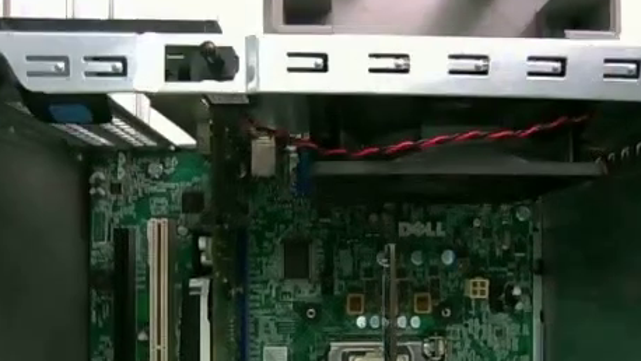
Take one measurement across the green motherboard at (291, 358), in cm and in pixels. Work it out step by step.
True span: about 24.3 cm
Edge pixels: (92, 360), (531, 357)
Span in the image = sqrt((531 - 92)^2 + (360 - 357)^2) = 439 px
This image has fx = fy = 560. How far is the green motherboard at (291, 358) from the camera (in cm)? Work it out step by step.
Depth = focal length * true span / span in the image = 560 * 24.3 / 439 = 31.0 cm
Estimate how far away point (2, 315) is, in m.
0.23
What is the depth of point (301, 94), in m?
0.15
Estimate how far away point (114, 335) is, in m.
0.29
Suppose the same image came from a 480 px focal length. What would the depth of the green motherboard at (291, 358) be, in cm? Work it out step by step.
Depth = focal length * true span / span in the image = 480 * 24.3 / 439 = 26.6 cm
